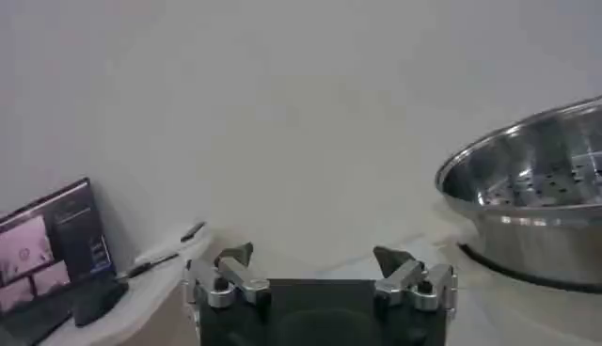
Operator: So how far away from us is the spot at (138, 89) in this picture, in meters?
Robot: 0.737 meters
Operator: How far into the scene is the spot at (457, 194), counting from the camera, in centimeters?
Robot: 40.3 centimeters
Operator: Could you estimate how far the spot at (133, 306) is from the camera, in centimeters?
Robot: 51.0 centimeters
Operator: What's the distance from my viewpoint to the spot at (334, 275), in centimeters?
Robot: 72.0 centimeters
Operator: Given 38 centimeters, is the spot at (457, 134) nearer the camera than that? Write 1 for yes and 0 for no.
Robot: 0
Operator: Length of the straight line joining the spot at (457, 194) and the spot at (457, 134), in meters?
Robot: 0.303 meters
